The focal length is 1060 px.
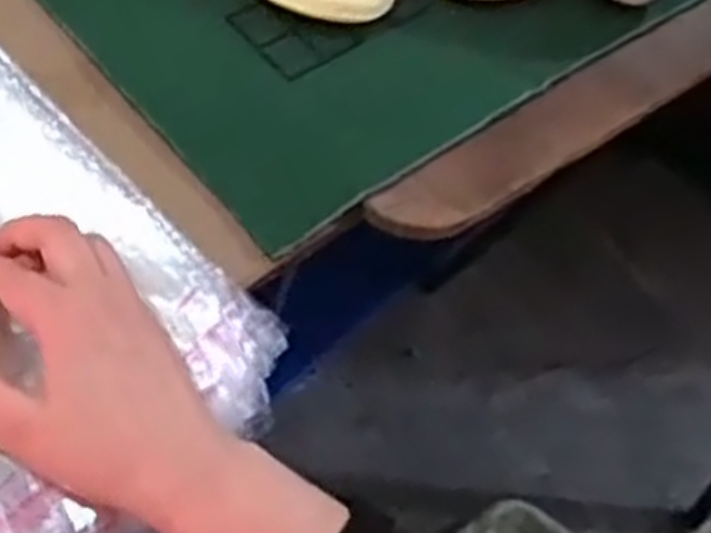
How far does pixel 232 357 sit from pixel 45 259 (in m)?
0.098

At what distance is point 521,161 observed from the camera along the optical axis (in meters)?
0.647

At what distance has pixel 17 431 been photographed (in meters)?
0.417

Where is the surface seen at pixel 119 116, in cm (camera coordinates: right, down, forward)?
(-13.5, -8.6, 59.7)

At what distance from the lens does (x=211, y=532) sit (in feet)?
1.395

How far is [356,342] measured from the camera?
4.742 ft

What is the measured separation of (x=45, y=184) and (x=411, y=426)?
3.234 ft

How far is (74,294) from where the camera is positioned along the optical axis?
0.437 metres

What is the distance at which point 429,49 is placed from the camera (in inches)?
26.77

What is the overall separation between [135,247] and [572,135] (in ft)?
0.932

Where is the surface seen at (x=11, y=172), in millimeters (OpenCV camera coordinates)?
(-174, -46, 517)

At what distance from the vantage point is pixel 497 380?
4.927 ft

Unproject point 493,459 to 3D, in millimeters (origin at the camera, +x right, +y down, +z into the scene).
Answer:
(163, 242, 1471)

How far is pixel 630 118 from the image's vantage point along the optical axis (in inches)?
27.32

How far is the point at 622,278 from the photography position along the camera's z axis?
5.329 ft

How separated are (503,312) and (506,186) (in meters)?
0.893
